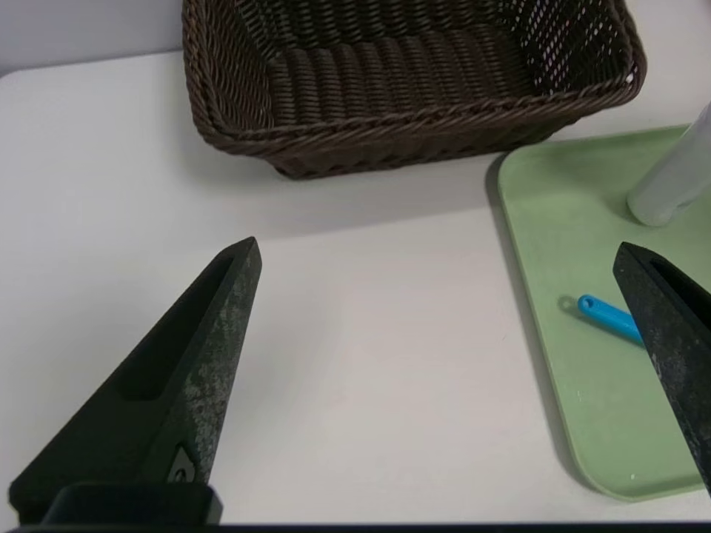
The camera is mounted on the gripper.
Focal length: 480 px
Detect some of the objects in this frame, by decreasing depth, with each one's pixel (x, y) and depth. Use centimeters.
1. brown wicker basket: [308, 89], 41.5 cm
2. blue plastic handle: [621, 322], 33.0 cm

